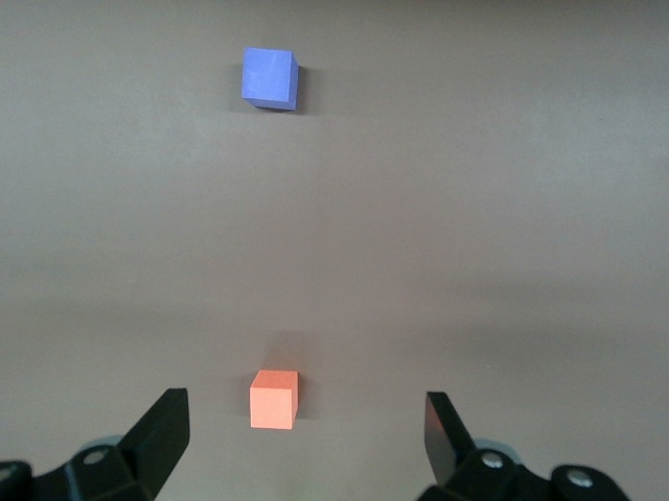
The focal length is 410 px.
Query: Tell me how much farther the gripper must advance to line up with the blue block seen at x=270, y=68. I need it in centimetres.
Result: Approximately 36.7 centimetres.
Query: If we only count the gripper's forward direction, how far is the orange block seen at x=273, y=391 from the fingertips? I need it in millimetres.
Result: Approximately 394 millimetres.
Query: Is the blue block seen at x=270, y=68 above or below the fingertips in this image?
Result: Above.
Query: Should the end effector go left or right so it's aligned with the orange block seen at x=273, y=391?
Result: Left.
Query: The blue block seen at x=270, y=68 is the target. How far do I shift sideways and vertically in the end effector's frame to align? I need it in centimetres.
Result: 6.9 centimetres left / 24.7 centimetres up.
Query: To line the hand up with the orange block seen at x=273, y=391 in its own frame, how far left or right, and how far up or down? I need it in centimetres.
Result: 7.7 centimetres left / 18.7 centimetres down.
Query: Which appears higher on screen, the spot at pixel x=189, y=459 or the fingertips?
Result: The fingertips.
